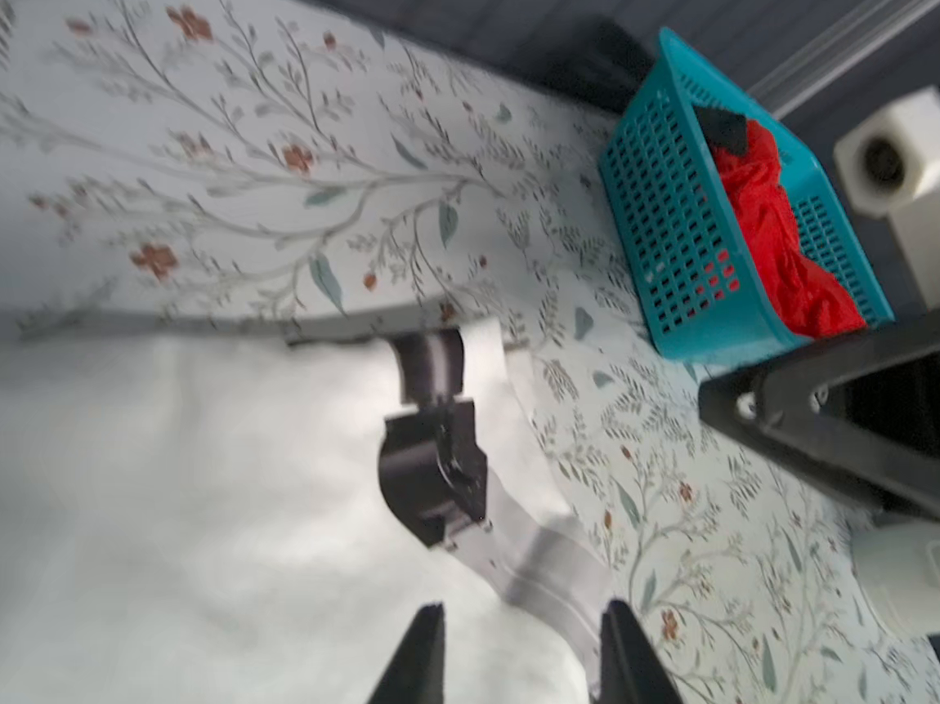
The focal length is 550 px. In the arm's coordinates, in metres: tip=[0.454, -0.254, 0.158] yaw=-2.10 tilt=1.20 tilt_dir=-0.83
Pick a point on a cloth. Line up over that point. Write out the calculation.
Cloth: pixel (168, 573)
Spot straight below the gripper: (282, 691)
Offset right in the image ≈ -0.040 m
Offset up in the image ≈ 0.027 m
Image right, in the arm's axes = (cos(yaw), sin(yaw)) = (cos(-2.10), sin(-2.10)) = (-0.505, -0.863)
Image up, in the arm's axes = (-sin(yaw), cos(yaw)) = (0.863, -0.505)
Move = offset right × image right + offset up × image up = -0.040 × (-0.505, -0.863) + 0.027 × (0.863, -0.505) = (0.044, 0.021) m
Goal = tip + move = (0.454, -0.254) + (0.044, 0.021) = (0.498, -0.233) m
Length of the move = √(0.044² + 0.021²) = 0.049 m
Lined up before moving (within 0.02 m)? 0.049 ≥ 0.02, so no
